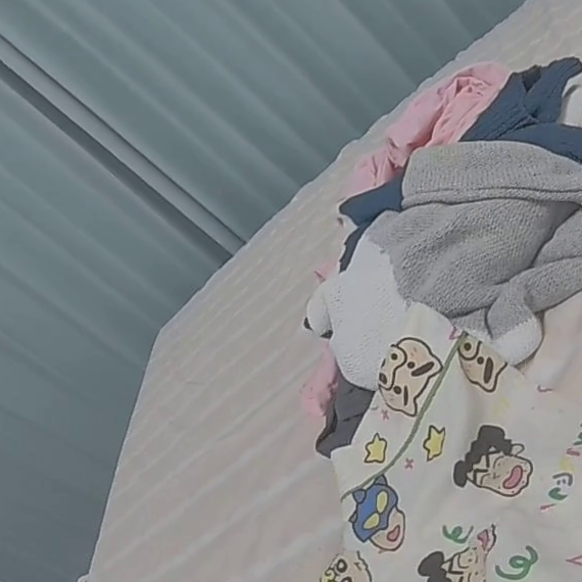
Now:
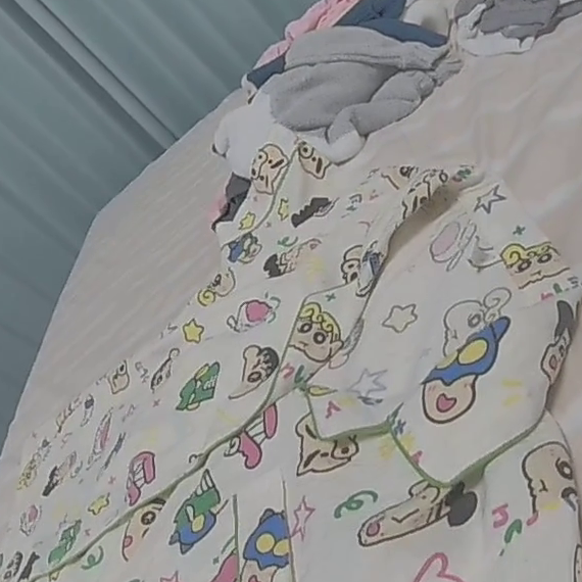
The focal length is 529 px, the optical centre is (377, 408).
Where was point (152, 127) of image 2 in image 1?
[213, 229]
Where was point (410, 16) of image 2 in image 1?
[572, 115]
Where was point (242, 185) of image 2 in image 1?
[361, 396]
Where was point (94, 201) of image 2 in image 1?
[154, 312]
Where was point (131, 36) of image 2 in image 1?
[178, 129]
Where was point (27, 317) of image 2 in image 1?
[91, 433]
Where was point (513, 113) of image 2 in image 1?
out of view
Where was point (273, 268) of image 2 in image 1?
out of view
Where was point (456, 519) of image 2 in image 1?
out of view
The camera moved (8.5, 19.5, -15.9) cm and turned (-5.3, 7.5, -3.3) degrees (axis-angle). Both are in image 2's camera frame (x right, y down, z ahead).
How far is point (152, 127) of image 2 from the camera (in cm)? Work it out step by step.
In image 1: (213, 229)
Lens distortion: too large to triangulate
Estimated depth ≈ 133.1 cm
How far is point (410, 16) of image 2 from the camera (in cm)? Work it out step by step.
In image 1: (572, 115)
Lens distortion: too large to triangulate
Estimated depth ≈ 53.8 cm
